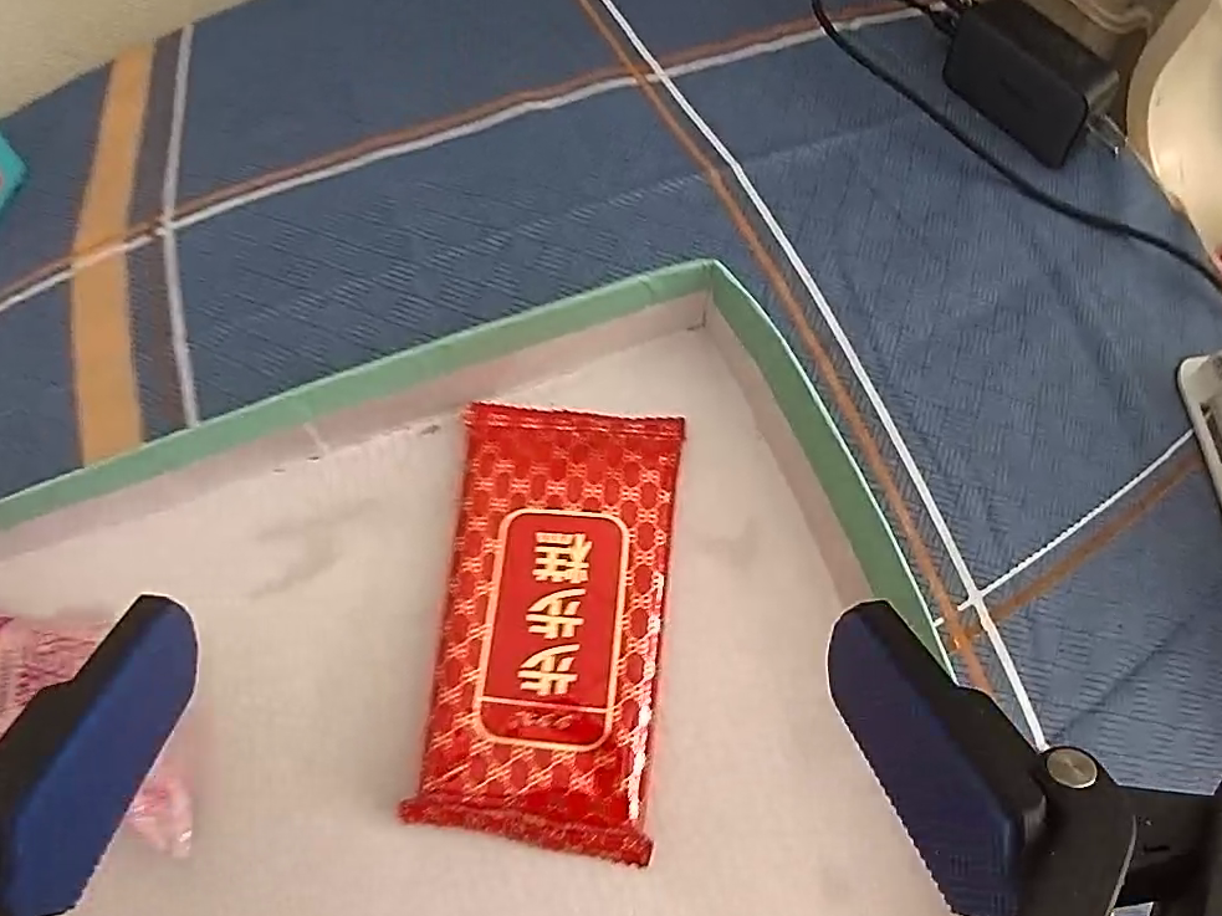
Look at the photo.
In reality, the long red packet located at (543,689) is 5.3 centimeters wide.
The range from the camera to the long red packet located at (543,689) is 17.0 centimeters.
